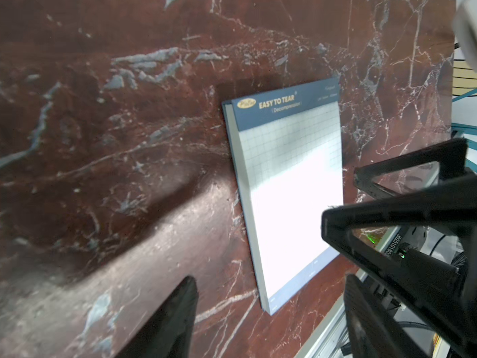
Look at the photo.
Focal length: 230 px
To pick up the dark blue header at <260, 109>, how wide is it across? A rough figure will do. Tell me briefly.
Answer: For the dark blue header at <260, 109>, the width is 16 millimetres.
